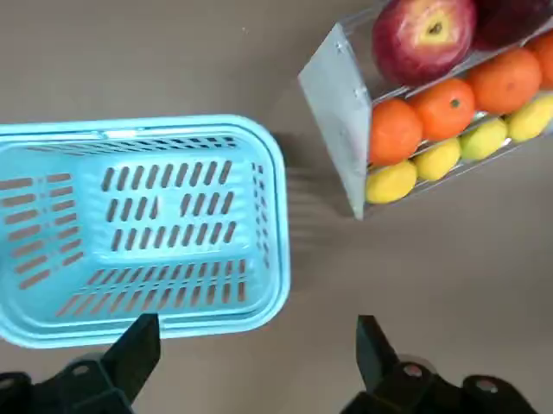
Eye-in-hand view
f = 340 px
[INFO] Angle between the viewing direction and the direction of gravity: 10 deg
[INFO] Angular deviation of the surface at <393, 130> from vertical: 82 deg
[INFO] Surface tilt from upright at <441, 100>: 78 deg
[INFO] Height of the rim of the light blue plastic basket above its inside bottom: 179mm
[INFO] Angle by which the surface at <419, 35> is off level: 17 deg
